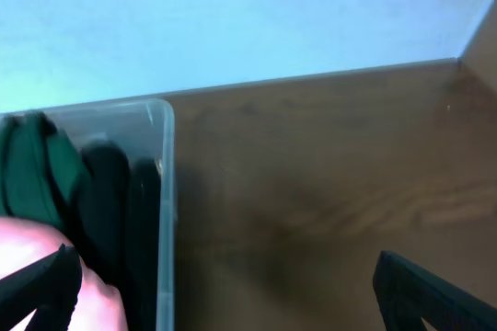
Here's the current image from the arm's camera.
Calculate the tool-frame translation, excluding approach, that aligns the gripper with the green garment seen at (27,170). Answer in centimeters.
left: 17.9 centimetres; down: 4.4 centimetres
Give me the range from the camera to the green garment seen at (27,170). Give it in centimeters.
26.5 centimetres
